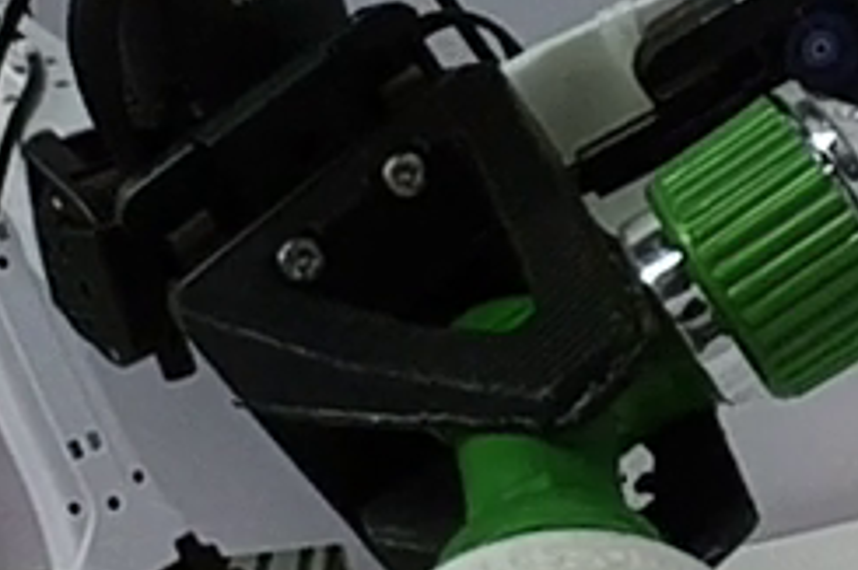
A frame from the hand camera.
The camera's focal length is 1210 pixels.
Which way sideways should the green ribbed knob move so that it sits halfway across the photo horizontally? Left
Would the green ribbed knob be too wide for fingers opened to 4cm? No
